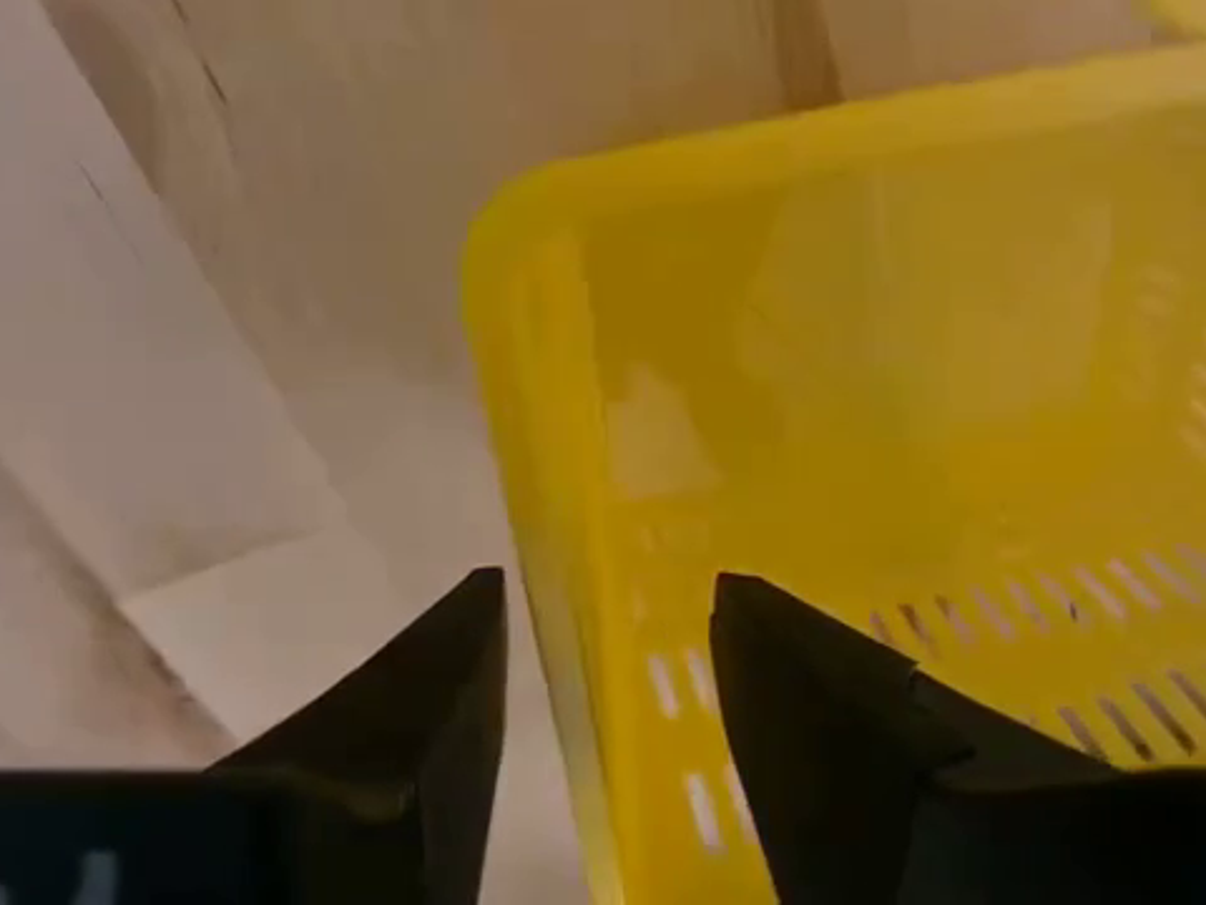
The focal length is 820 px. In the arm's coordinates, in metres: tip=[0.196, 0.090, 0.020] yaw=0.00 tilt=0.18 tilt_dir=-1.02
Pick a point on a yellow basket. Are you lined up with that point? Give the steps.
Yellow basket: at (913, 343)
Spot straight below the gripper: (588, 476)
Offset right in the image ≈ 0.051 m
Offset up in the image ≈ 0.022 m
Image right, in the arm's axes = (cos(yaw), sin(yaw)) = (cos(0.00), sin(0.00)) = (1.000, 0.000)
Image up, in the arm's axes = (-sin(yaw), cos(yaw)) = (0.000, 1.000)
Move = offset right × image right + offset up × image up = 0.051 × (1.000, 0.000) + 0.022 × (0.000, 1.000) = (0.051, 0.022) m
Goal = tip + move = (0.196, 0.090) + (0.051, 0.022) = (0.247, 0.112) m
Distance to move = √(0.051² + 0.022²) = 0.056 m
Lined up (within 0.02 m)? 0.056 ≥ 0.02, so no
